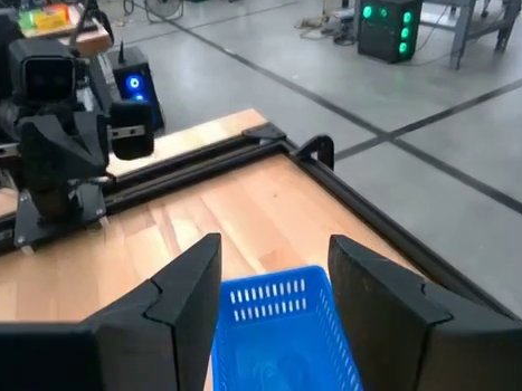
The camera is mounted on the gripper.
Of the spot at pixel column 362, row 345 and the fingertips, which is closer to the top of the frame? the fingertips
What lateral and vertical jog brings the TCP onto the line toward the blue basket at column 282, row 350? 2.5 cm right, 21.1 cm down
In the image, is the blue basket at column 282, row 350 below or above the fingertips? below
